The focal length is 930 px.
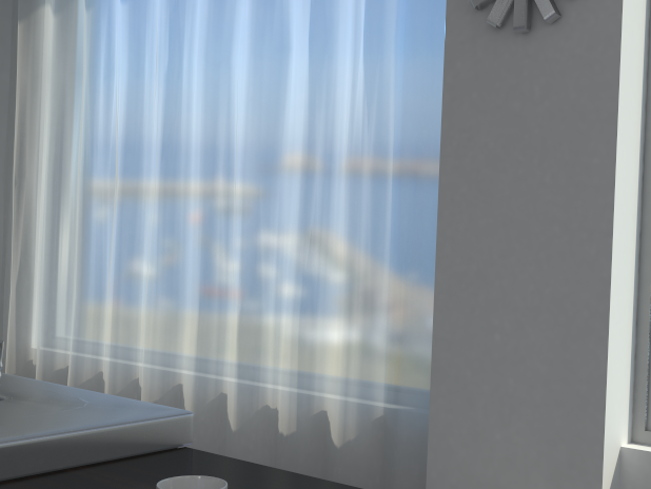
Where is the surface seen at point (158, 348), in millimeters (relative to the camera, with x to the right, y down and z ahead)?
(-854, 534, 4893)

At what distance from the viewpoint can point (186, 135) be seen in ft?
15.9

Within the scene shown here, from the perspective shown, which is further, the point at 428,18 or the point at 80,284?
the point at 80,284

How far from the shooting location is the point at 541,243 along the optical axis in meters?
3.41

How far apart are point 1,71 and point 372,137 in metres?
2.99

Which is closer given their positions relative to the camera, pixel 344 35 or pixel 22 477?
pixel 22 477

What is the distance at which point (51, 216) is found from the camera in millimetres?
5517

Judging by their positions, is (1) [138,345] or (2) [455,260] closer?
(2) [455,260]

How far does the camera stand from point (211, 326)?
467 centimetres

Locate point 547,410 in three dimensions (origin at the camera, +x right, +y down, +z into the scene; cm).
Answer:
(81, 61, 337)

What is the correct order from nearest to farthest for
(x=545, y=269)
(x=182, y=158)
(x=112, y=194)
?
(x=545, y=269) < (x=182, y=158) < (x=112, y=194)

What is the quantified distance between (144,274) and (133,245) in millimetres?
176

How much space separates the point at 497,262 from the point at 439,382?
541 millimetres

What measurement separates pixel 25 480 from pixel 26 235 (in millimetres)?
4614

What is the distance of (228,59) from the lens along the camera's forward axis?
468 centimetres

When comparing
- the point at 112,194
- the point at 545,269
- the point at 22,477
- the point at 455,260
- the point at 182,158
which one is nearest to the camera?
the point at 22,477

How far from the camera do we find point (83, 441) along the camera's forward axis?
1.40 meters

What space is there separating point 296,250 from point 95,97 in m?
1.76

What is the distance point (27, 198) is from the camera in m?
5.72

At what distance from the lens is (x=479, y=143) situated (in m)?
3.59

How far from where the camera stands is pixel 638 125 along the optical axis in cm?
337

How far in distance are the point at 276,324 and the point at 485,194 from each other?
51.3 inches

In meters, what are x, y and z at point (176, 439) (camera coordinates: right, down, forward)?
(-0.24, 0.32, 1.54)
